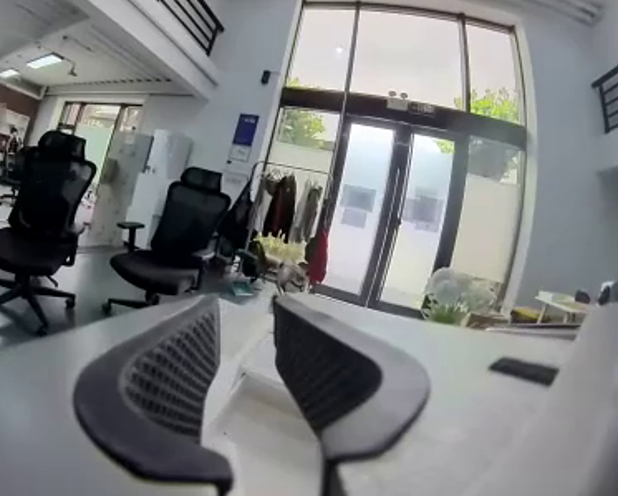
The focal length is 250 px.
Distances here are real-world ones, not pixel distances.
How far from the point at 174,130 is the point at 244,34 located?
1.860 m

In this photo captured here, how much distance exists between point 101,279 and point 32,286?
0.882m

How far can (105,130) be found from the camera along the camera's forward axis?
3053 mm

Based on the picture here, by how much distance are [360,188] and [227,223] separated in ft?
5.743

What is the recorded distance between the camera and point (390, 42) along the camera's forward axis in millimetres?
2871

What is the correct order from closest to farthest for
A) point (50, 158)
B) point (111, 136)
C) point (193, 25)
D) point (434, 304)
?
1. point (434, 304)
2. point (50, 158)
3. point (193, 25)
4. point (111, 136)

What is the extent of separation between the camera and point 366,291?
342.1cm

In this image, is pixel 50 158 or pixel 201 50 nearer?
pixel 50 158

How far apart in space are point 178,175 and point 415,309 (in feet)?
12.010

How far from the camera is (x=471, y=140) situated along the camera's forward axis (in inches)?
119.26

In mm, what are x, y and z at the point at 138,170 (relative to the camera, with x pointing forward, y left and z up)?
(2692, 2239, 943)

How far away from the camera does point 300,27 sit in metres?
2.911

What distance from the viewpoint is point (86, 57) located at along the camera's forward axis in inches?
74.17

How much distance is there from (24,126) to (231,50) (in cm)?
438.9

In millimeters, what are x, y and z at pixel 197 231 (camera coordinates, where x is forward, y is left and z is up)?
(1659, 773, 93)

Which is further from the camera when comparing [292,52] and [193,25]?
[292,52]

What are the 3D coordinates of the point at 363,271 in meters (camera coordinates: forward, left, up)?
(3.396, -0.706, -0.308)

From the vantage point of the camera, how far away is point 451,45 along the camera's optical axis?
2811 mm

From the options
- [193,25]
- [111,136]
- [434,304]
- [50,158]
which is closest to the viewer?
[434,304]

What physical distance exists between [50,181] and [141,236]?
2.019 metres

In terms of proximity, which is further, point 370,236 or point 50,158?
point 370,236

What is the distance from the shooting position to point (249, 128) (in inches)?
116.60

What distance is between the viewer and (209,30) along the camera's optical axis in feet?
8.305
